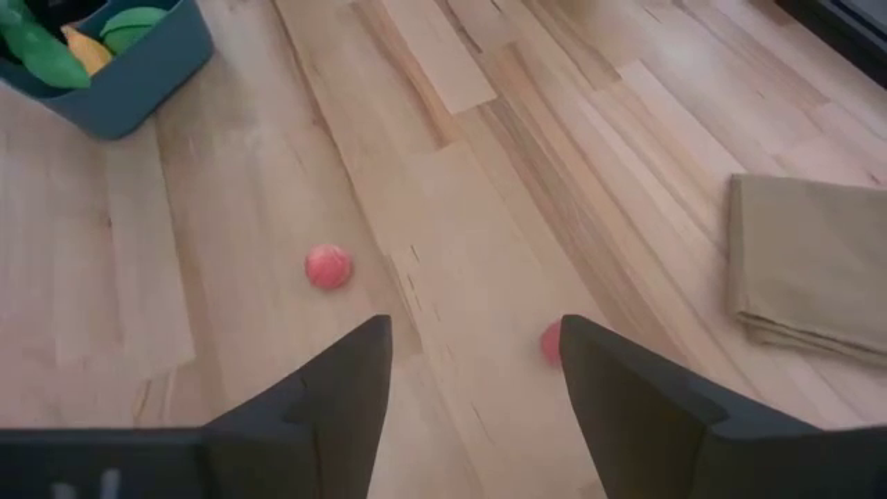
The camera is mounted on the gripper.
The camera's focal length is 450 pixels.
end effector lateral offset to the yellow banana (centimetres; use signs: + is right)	-29.8
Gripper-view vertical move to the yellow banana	up
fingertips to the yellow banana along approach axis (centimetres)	30.3
